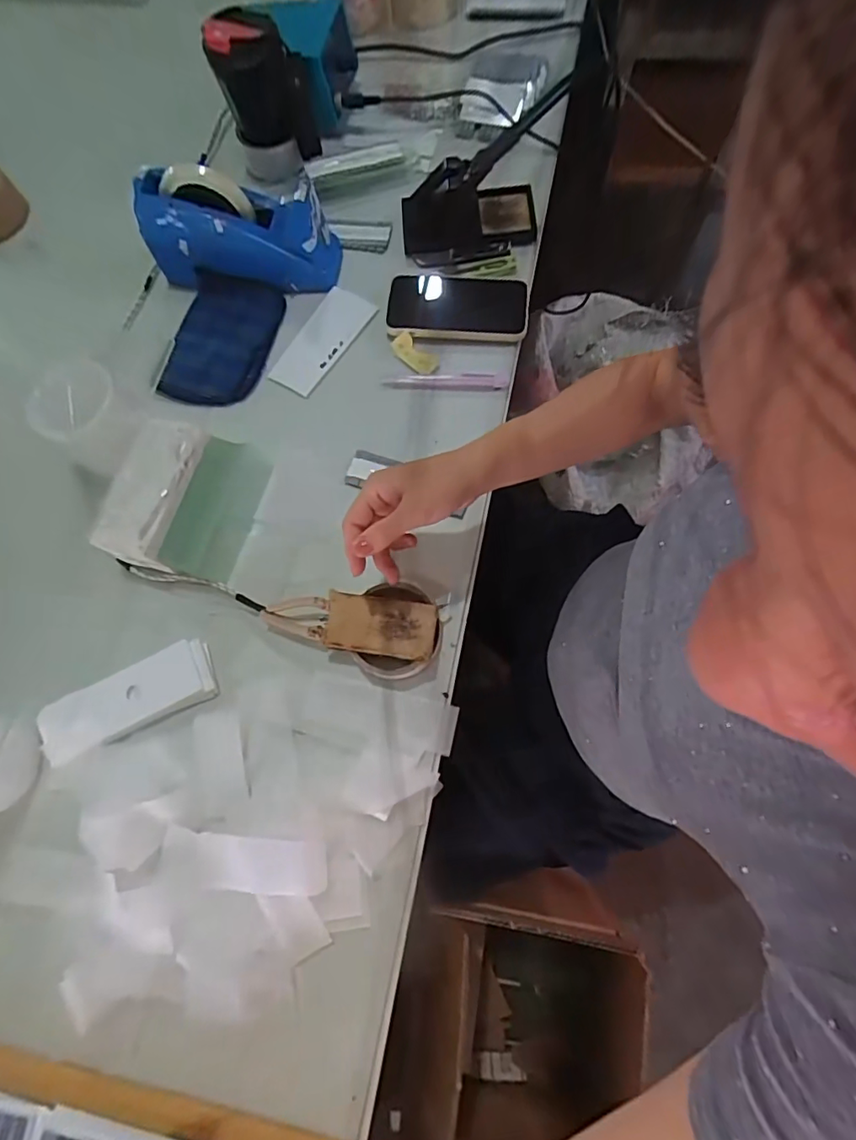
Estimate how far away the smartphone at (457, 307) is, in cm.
61.2
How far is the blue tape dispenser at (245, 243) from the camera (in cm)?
59.0
